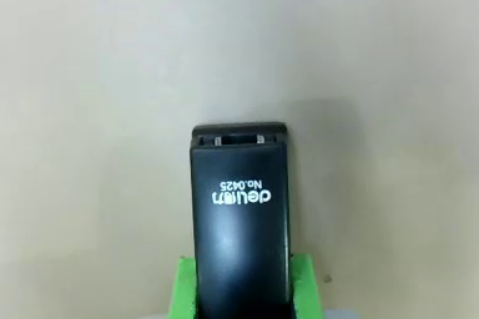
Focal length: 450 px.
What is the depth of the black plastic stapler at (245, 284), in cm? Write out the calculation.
True size ≈ 2.7 cm
Endpoints: (196, 286), (291, 283)
Size in the image = √((291 − 196)² + (286 − 283)²) = 95 px
Depth = focal length × true size ÷ size in the image = 450 × 2.7 ÷ 95 = 12.8 cm
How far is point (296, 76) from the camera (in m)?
0.15
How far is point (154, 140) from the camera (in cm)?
16.1
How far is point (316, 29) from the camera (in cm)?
14.7
